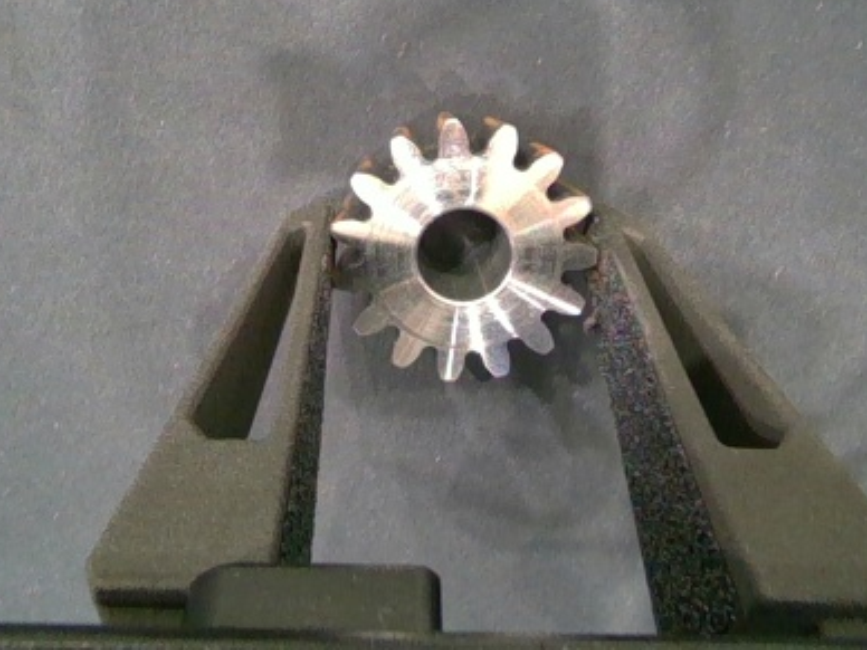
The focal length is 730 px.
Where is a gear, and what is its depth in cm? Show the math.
Position in the image: (470, 255)
Endpoints: (438, 125), (501, 376)
Apparent size = sqrt((501 - 438)^2 + (376 - 125)^2) = 259 px
Physical size: about 4.5 cm
Depth = focal length * physical size / apparent size = 730 * 4.5 / 259 = 12.7 cm
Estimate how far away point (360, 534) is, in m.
0.15
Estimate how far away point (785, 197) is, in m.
0.14
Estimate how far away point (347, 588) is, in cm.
6.1
